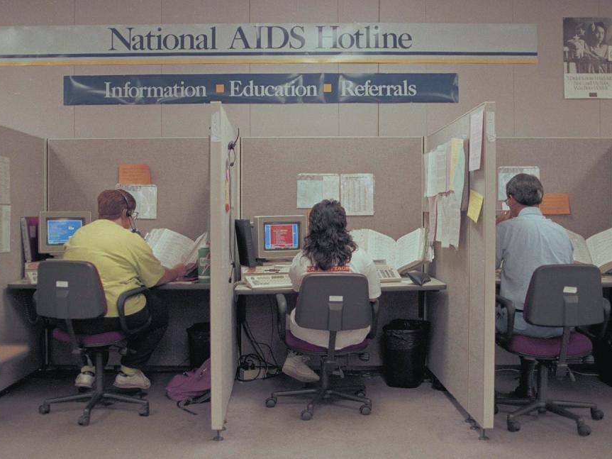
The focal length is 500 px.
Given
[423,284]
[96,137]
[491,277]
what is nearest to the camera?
[491,277]

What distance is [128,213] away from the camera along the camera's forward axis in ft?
8.29

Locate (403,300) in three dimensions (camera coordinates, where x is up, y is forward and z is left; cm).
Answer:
(-44, 308, -60)

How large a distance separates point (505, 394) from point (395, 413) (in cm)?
67

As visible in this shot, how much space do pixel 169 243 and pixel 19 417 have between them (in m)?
1.11

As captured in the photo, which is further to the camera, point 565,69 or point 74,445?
point 565,69

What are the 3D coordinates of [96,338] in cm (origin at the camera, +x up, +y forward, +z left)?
(-51, 231, 98)

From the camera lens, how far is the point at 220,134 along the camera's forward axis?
210 cm

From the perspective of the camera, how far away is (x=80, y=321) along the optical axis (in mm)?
2270

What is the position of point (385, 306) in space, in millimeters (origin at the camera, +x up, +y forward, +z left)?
(-471, 3086, -488)

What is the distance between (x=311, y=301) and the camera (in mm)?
2177

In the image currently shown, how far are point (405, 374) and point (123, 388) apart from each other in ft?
4.98

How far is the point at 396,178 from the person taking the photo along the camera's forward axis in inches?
119

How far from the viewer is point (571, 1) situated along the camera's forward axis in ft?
11.8

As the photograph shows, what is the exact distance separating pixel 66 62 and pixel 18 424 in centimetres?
243

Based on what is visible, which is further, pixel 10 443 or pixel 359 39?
pixel 359 39

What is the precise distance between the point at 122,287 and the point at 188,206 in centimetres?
82

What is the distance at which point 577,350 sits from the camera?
2189mm

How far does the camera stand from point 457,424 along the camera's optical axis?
7.60ft

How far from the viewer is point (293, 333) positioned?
2.37m

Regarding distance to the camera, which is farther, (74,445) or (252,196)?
(252,196)

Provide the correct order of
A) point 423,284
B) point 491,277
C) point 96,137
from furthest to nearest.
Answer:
point 96,137 → point 423,284 → point 491,277

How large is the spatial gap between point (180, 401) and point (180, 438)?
1.28 ft
